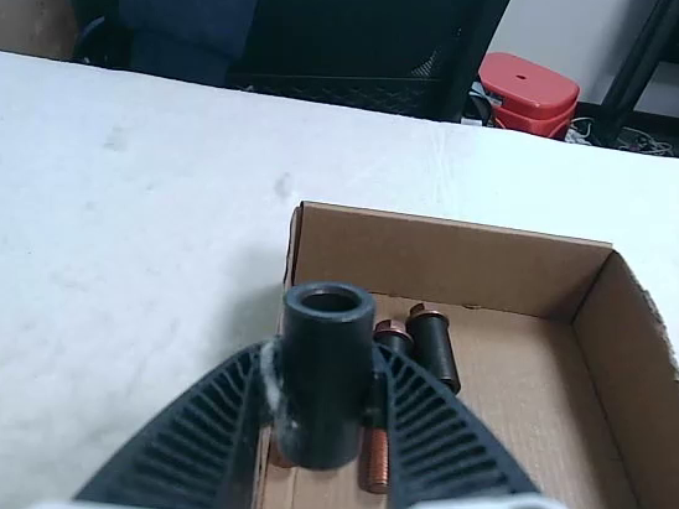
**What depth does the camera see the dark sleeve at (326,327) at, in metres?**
0.112 metres.

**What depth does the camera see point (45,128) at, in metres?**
0.370 metres.

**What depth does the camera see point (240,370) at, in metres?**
0.120 metres.

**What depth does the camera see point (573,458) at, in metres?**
0.239 metres.

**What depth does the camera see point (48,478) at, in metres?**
0.199 metres.

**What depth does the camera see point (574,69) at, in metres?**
2.077 metres.

